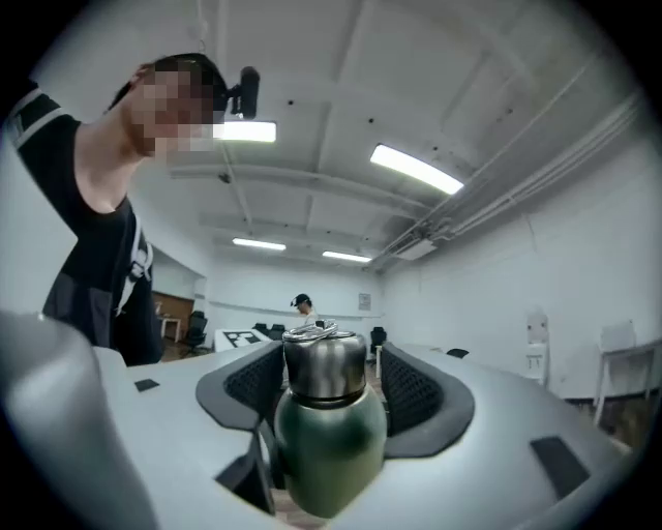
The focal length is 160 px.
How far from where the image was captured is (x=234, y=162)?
2.116m

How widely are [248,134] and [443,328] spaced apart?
13.620 ft

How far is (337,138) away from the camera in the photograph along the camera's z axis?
183.0 centimetres

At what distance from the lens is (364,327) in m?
4.762

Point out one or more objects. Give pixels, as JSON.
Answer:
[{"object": "lid", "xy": [324, 364]}]

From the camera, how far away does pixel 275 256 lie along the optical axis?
189.72 inches

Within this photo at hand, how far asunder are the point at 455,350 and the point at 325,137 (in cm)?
281.6

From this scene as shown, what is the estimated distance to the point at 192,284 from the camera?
153.11 inches

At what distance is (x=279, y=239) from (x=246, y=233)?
3.340 ft

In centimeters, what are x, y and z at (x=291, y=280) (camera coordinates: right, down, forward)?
(-129.1, 41.6, 473.4)

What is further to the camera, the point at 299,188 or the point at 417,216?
the point at 417,216

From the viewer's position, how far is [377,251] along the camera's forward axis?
13.776 feet

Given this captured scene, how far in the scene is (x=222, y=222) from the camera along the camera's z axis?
3.690 metres

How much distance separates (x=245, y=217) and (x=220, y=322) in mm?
3231

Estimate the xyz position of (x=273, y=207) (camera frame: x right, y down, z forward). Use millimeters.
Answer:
(-1282, -1275, 3146)

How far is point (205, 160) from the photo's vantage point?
2020 mm

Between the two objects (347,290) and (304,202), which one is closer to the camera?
(304,202)

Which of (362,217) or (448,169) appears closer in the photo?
(448,169)
